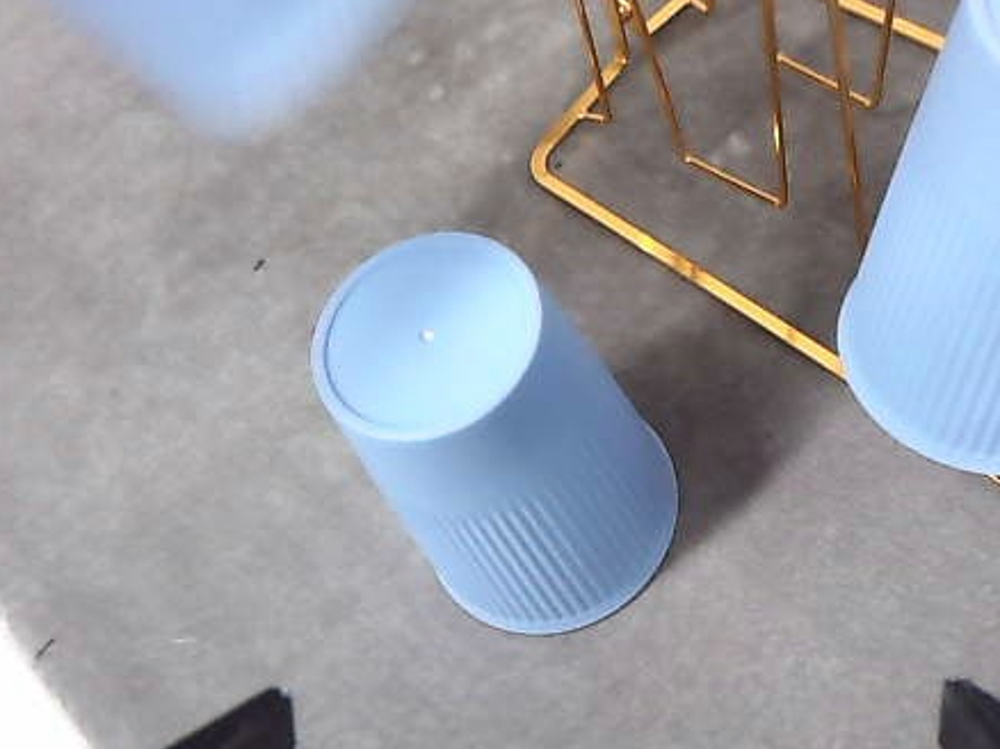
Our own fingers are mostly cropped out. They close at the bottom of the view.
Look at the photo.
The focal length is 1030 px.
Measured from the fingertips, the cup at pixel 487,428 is 11 centimeters away.
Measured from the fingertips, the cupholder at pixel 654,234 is 27 centimeters away.
